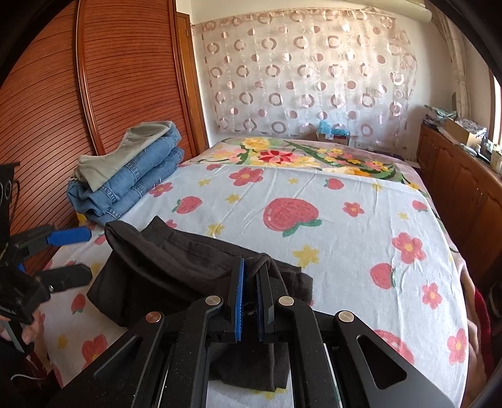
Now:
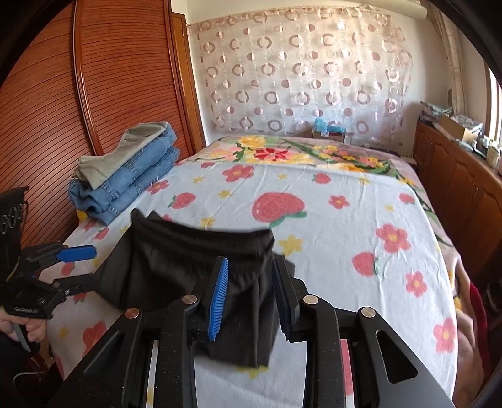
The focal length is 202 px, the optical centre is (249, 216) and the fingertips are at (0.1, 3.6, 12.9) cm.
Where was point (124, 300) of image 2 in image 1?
[127, 314]
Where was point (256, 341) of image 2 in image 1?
[272, 365]
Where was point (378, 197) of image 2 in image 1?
[391, 204]
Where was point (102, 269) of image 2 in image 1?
[101, 279]
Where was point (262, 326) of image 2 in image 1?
[280, 347]
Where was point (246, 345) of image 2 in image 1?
[262, 371]
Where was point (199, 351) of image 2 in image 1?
[211, 376]
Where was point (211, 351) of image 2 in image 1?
[223, 376]
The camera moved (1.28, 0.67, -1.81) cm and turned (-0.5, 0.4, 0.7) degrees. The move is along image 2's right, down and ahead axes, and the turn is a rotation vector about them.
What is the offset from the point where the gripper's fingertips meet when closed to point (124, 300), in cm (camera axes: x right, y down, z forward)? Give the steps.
Same point in image 1: (127, 314)
Lens distortion: too large to triangulate
Depth by eye ≈ 16.6 cm
Right of the camera ≈ -12.9 cm
Down from the camera ≈ 8.7 cm
Offset = (right, down, depth) − fingertips = (-12.9, 8.7, 16.6) − (0.1, 3.6, 12.9) = (-13.0, 5.1, 3.7) cm
Is that point where the fingertips would close? no
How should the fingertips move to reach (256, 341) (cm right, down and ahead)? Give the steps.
Same point in image 1: (272, 365)
Lens distortion: too large to triangulate
Depth by eye ≈ 13.5 cm
Right of the camera ≈ 0.6 cm
Down from the camera ≈ 9.7 cm
Offset = (right, down, depth) − fingertips = (0.6, 9.7, 13.5) − (0.1, 3.6, 12.9) = (0.5, 6.1, 0.6) cm
Is that point where the fingertips would close? no
